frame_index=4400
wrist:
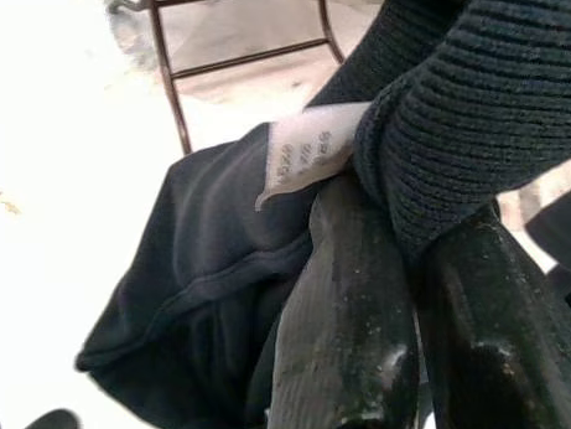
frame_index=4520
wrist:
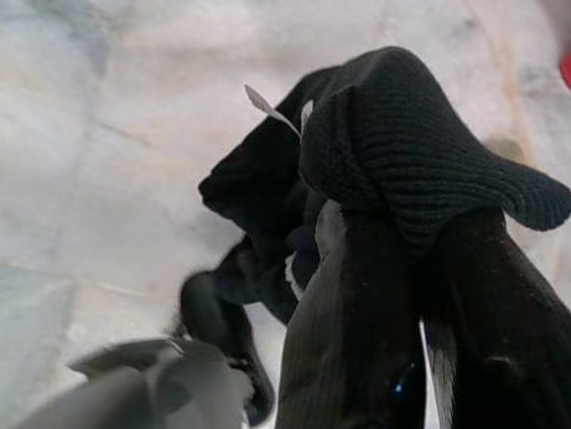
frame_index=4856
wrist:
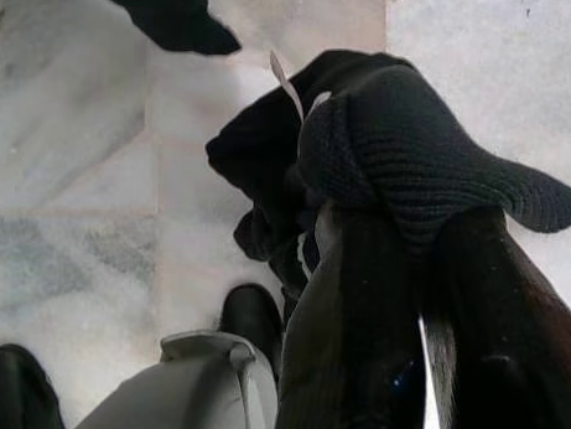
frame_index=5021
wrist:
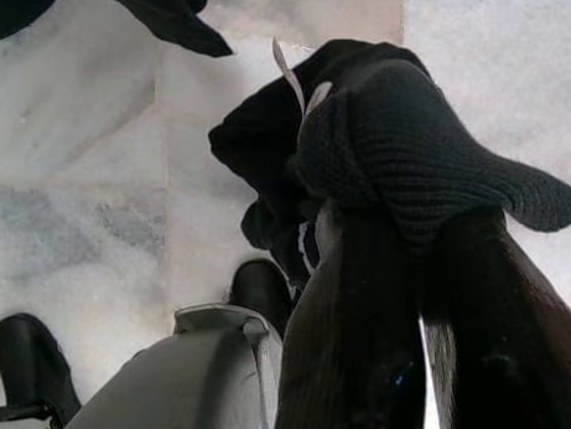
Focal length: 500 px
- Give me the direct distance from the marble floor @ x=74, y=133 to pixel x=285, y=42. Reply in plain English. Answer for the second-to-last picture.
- It's about 29.9cm.
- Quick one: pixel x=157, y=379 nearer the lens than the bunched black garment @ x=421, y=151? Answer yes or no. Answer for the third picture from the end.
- No.
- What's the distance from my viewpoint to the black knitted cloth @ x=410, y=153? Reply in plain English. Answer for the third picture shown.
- I'd estimate 7.6cm.
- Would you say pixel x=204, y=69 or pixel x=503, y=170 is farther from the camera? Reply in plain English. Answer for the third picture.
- The more distant is pixel x=204, y=69.
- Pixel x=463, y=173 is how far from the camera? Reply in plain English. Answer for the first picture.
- The depth is 6.0cm.
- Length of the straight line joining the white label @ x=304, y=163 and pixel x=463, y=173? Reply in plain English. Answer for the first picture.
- Best guess: 2.9cm.
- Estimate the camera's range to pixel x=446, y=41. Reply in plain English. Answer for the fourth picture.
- It's roughly 63.7cm from the lens.
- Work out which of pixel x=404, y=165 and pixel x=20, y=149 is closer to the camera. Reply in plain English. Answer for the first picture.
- pixel x=404, y=165
